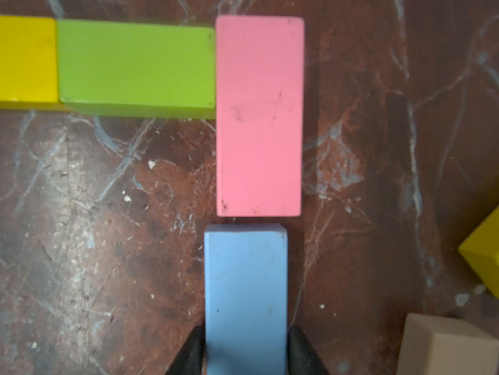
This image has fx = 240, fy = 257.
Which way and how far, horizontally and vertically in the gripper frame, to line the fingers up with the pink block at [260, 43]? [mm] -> The alignment correction needed for the pink block at [260, 43] in gripper coordinates is 4 mm to the right and 96 mm up.
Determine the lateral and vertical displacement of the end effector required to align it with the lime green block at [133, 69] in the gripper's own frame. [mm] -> Go 37 mm to the left and 88 mm up.
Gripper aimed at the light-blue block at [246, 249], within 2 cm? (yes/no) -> no
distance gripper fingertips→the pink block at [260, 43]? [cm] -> Around 10.0 cm, I'd say.
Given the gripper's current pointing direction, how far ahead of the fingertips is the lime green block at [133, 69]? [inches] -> It's 0.9 in.
